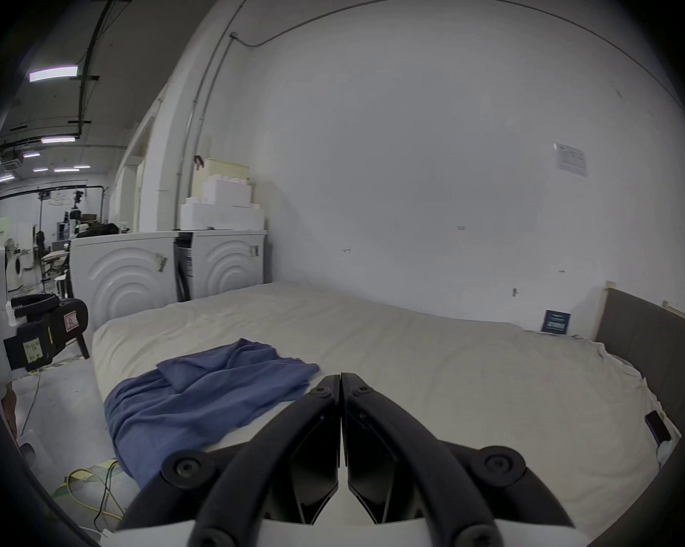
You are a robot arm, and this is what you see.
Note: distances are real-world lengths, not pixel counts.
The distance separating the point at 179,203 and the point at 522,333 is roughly 256.8 centimetres.
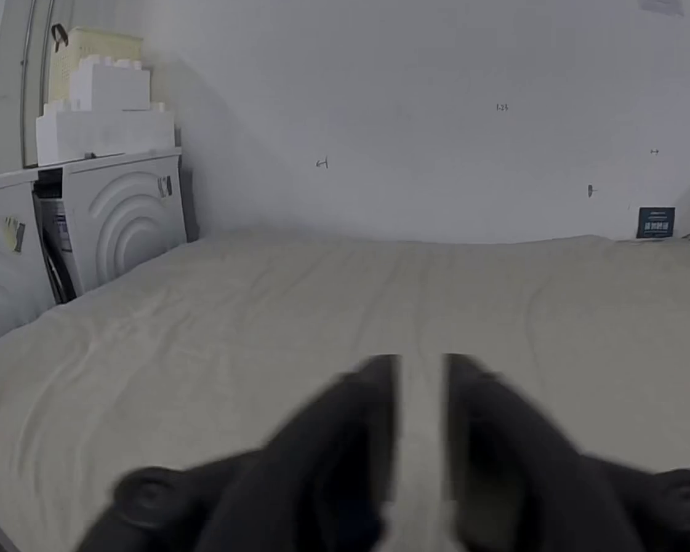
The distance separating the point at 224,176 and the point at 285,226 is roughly 34.4 centimetres.
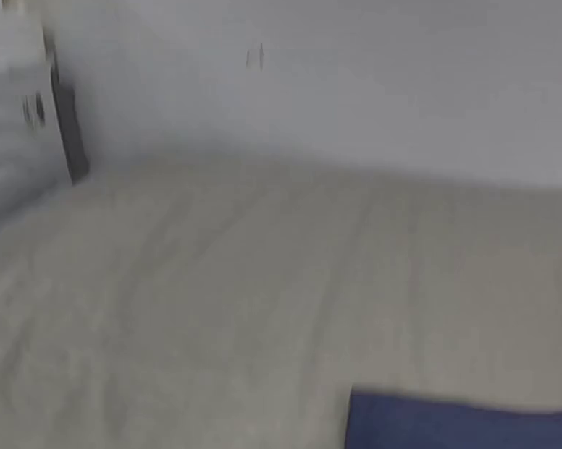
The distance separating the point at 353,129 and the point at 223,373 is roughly 77.2 centimetres.
